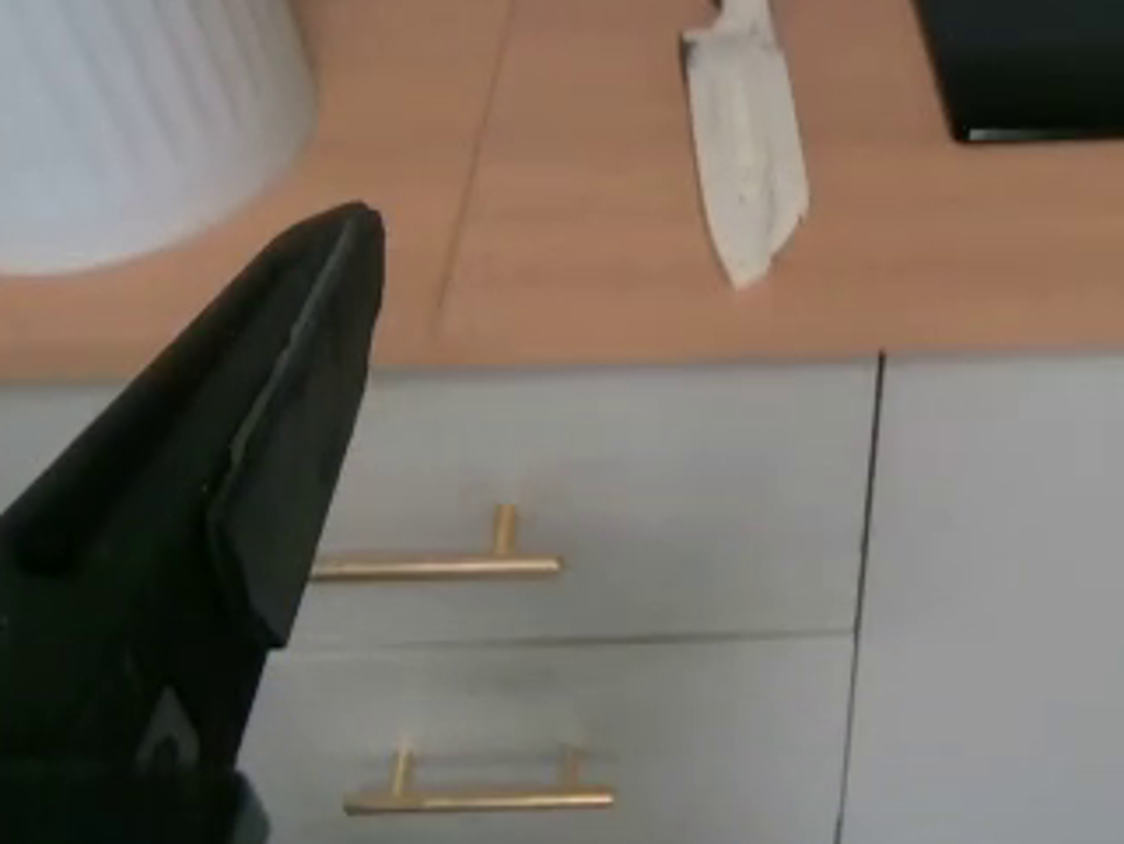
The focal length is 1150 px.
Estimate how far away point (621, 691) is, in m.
0.66
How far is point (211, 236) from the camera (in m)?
0.42
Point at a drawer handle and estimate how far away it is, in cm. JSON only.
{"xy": [502, 565], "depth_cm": 52.7}
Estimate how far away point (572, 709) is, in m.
0.68
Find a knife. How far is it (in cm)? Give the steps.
Location: (733, 61)
Edge pixels: (693, 98), (789, 82)
Size in the image = √((789 − 693)² + (98 − 82)²) = 97 px
Real size ≈ 3.9 cm
Distance from the camera = focal length × real size / size in the image = 1150 × 3.9 / 97 = 46.2 cm
